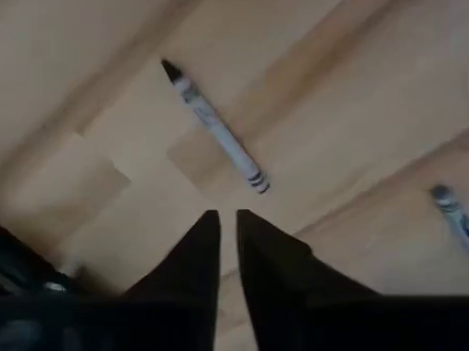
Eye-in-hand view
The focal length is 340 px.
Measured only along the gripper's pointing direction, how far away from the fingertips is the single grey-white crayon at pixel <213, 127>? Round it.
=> Approx. 9 centimetres.
